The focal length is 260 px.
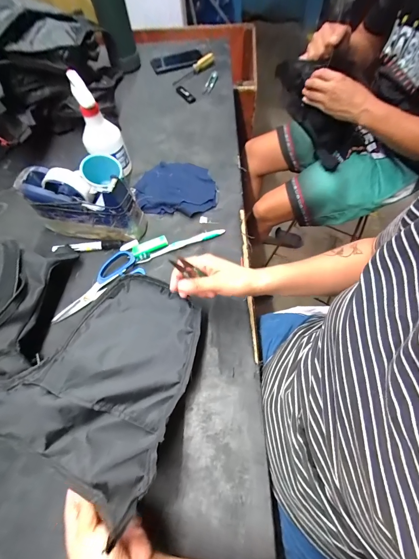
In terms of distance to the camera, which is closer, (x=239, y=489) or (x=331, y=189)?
(x=239, y=489)

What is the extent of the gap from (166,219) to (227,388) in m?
0.348

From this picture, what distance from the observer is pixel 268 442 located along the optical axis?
14.26 inches

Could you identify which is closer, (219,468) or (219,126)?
(219,468)

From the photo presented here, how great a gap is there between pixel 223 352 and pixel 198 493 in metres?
0.179

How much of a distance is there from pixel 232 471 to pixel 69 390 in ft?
0.770

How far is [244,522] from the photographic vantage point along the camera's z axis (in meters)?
0.317

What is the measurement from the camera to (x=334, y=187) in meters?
0.766

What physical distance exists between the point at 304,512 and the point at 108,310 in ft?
1.224

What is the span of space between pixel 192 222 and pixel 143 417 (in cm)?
36.6

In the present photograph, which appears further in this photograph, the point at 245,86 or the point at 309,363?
the point at 245,86

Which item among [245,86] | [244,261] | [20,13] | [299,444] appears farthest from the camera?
[245,86]

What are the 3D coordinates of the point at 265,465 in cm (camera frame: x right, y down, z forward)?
(7.3, 24.1, 34.4)

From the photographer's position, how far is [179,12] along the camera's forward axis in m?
1.300

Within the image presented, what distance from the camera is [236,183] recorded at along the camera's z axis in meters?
0.582

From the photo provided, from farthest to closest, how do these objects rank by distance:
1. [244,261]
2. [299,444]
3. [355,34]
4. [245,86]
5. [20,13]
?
[245,86]
[355,34]
[20,13]
[244,261]
[299,444]

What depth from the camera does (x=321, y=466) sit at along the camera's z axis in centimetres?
27.8

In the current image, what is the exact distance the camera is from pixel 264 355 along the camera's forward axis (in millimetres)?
459

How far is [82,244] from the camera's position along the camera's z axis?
0.509 meters

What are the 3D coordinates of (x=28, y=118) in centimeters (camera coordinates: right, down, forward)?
(-39.5, -35.2, 57.7)

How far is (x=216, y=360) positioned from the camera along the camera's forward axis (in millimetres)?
411

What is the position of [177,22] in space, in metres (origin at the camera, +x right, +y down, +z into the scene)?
(-0.169, -1.335, 1.373)

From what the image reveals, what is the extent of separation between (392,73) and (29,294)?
997 millimetres
